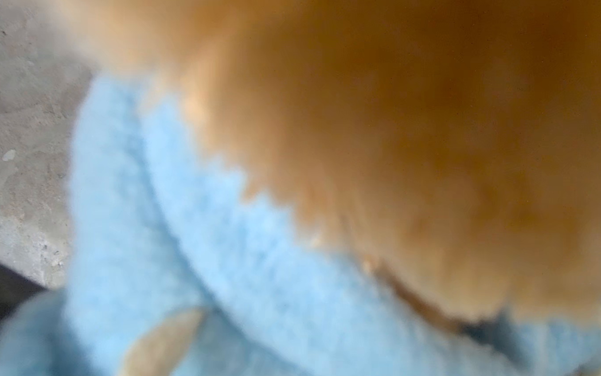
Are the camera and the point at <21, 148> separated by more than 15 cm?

yes

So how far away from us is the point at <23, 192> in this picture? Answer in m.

From where the picture was taken, the point at <23, 192> is about 0.195 m away.

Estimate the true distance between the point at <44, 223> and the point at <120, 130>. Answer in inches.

As the crow flies, the point at <44, 223> to the point at <120, 130> is 6.4 in.

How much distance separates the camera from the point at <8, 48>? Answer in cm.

Looking through the camera, the point at <8, 48> is about 22.2 cm away.

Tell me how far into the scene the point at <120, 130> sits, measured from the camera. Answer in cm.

From the viewpoint of this photo, the point at <120, 130> is 6.5 cm away.

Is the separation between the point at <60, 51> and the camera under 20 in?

yes

